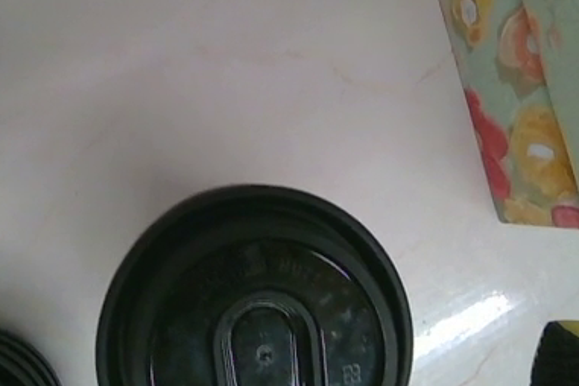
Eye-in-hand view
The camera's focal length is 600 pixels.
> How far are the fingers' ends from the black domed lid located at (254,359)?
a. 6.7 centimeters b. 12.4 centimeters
a.
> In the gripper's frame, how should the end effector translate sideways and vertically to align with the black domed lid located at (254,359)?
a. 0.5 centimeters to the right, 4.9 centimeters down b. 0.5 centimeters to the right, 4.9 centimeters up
a.
